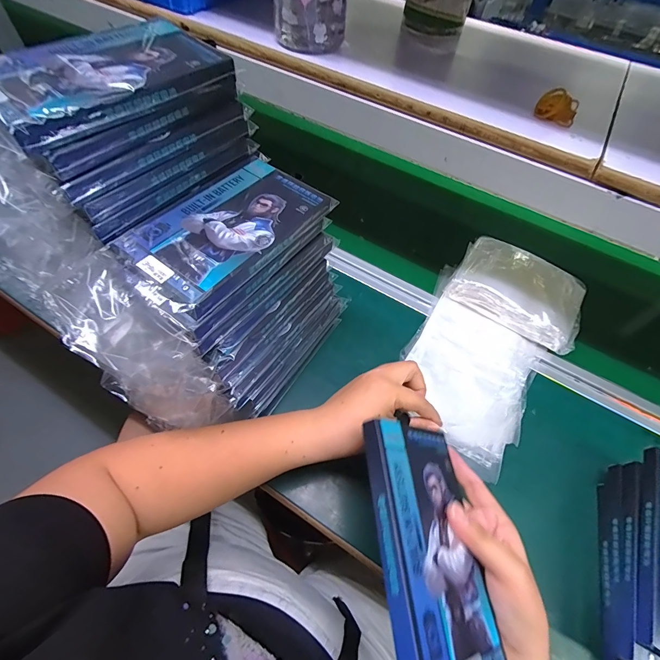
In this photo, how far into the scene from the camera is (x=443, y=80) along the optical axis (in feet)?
1.606

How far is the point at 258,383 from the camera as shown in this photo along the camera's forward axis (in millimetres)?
347

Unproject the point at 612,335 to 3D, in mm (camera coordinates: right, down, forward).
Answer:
(632, 13, 760)

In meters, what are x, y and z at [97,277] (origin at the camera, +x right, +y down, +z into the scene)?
(-0.182, -0.041, 0.265)

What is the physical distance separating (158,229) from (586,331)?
91.2 cm

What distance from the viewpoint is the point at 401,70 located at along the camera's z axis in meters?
0.478

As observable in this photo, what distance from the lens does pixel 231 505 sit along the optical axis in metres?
0.506

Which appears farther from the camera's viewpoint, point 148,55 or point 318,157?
point 318,157

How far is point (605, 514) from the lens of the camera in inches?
13.76

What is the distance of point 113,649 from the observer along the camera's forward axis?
16.6 cm

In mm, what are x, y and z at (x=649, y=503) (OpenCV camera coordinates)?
(290, 157, 309)

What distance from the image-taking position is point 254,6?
1.504 ft

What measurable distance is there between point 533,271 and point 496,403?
8.57 inches

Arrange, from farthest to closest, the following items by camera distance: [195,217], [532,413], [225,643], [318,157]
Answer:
1. [318,157]
2. [532,413]
3. [195,217]
4. [225,643]

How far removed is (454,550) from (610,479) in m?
0.232

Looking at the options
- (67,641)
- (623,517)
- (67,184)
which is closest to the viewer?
(67,641)

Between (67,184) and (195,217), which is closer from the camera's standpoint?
(67,184)

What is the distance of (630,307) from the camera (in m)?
0.706

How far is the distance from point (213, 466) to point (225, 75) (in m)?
0.321

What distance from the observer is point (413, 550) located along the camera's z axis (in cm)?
22.6

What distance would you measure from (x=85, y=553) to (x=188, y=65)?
35.1 cm

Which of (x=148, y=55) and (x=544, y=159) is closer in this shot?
(x=148, y=55)

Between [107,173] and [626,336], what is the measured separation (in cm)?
95.0
